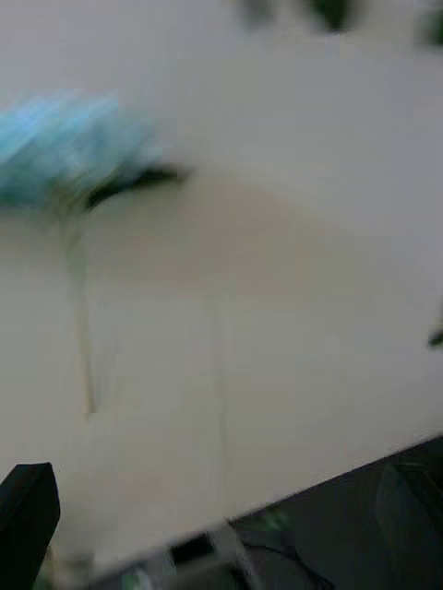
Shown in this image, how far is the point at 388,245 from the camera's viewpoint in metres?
0.500

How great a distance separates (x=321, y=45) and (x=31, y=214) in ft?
1.225

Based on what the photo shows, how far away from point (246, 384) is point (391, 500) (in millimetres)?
343

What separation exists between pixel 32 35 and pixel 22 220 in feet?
0.514

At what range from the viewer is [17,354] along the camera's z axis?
0.331 meters

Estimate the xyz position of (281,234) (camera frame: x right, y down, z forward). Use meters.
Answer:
(0.074, -0.072, 0.429)

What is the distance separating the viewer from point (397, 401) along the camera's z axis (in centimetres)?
55.0

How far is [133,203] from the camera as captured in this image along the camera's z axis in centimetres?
35.5

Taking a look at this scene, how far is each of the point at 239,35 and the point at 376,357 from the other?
0.441m

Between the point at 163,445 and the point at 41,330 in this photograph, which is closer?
the point at 41,330

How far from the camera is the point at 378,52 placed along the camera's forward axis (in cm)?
45.1

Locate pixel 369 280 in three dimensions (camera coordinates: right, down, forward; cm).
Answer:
(20.5, -2.0, 49.4)

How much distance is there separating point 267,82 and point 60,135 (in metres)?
0.262

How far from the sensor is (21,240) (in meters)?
0.320

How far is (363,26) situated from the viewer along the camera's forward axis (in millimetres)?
437

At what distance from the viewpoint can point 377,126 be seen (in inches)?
18.36

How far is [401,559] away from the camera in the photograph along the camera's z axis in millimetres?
89

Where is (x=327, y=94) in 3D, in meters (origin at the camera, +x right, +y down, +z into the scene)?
(0.129, -0.241, 0.429)

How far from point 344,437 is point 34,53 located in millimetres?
571

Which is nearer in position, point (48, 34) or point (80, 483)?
point (48, 34)
